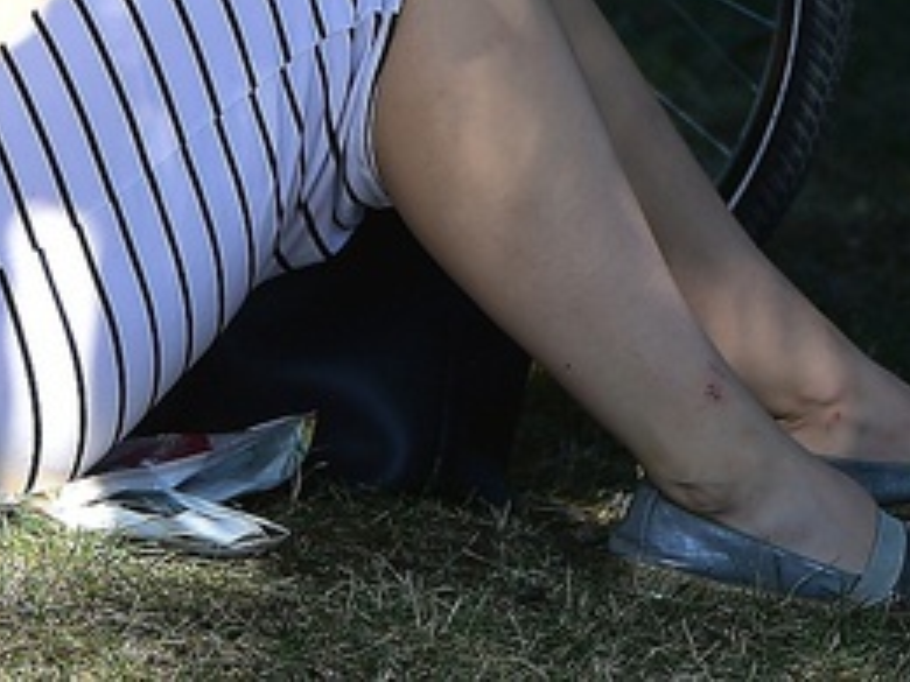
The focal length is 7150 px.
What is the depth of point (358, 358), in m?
5.50
